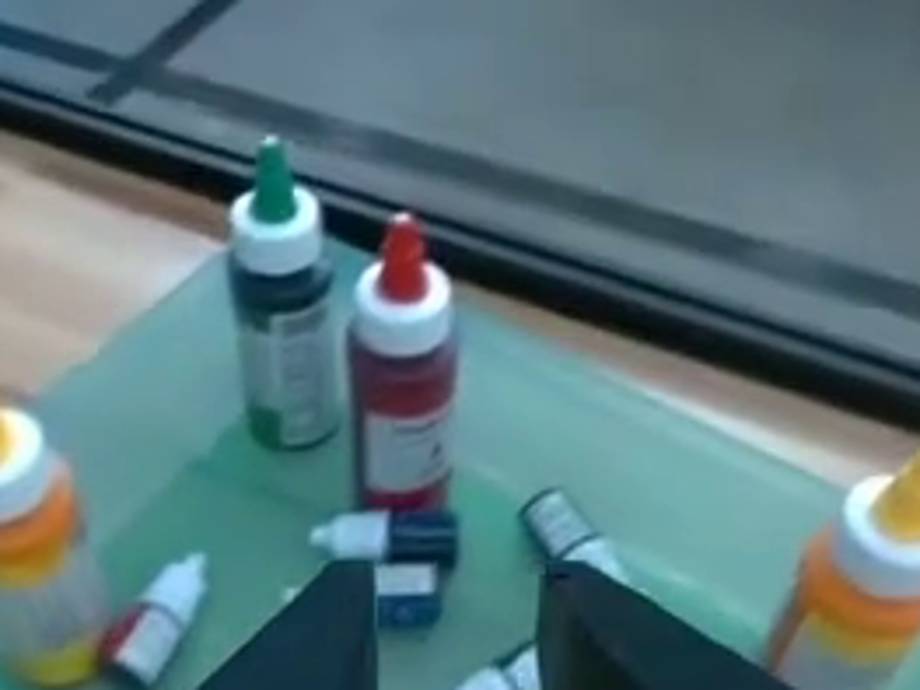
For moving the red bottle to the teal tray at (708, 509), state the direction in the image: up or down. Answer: down
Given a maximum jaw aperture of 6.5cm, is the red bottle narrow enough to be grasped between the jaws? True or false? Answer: true
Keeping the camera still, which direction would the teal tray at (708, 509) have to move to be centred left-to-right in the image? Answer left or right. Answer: left
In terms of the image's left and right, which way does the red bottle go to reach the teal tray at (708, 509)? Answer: right
